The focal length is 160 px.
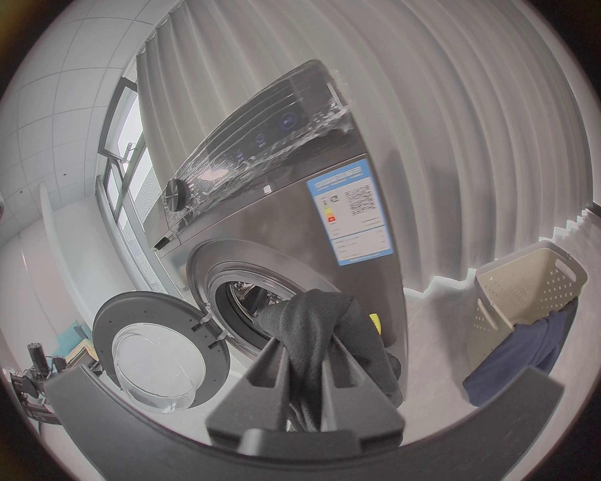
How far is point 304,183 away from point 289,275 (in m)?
0.140

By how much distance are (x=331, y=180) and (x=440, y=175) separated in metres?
0.704

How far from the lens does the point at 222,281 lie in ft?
1.016

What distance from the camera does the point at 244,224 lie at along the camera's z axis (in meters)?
0.221

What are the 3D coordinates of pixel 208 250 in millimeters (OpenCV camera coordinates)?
(-179, 21, 291)

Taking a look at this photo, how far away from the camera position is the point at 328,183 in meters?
0.164

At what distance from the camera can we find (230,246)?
26.2 centimetres

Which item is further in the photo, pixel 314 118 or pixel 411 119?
pixel 411 119

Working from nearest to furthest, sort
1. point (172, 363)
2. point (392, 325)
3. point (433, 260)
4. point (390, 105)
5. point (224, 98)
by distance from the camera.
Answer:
1. point (392, 325)
2. point (172, 363)
3. point (390, 105)
4. point (224, 98)
5. point (433, 260)

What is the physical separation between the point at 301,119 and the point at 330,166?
0.056 meters

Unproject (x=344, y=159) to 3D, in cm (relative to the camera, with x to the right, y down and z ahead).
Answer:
(4.4, -8.0, 15.0)

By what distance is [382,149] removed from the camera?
0.566 metres

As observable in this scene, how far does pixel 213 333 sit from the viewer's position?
0.397m

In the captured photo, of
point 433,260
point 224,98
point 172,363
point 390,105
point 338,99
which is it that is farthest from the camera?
point 433,260

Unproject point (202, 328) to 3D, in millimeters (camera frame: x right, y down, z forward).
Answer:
(-274, 251, 379)

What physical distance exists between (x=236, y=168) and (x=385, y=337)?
0.334 meters

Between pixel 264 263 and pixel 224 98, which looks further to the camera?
pixel 224 98

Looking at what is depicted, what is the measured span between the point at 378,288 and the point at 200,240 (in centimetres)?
30.4

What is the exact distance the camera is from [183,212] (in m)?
0.248

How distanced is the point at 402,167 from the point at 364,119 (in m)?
0.252

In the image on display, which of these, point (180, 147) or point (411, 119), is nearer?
point (411, 119)

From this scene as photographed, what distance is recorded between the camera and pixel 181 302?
369 millimetres

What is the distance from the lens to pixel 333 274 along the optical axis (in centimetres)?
20.9
